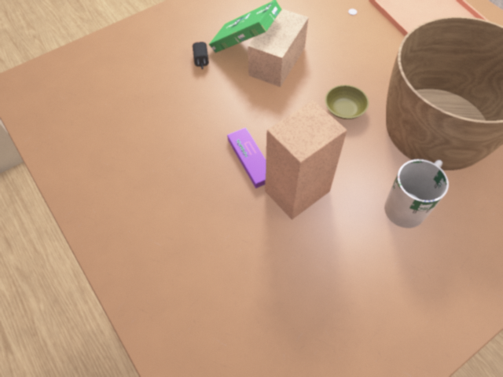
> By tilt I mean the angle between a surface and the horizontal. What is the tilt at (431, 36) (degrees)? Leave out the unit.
88
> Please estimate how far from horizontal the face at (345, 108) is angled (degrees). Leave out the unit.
0
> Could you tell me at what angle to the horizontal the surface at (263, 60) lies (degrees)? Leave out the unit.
90
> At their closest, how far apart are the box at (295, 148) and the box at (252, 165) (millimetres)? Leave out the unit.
6
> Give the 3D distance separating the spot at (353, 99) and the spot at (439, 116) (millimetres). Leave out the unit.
228
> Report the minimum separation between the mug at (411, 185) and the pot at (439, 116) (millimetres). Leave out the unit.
19
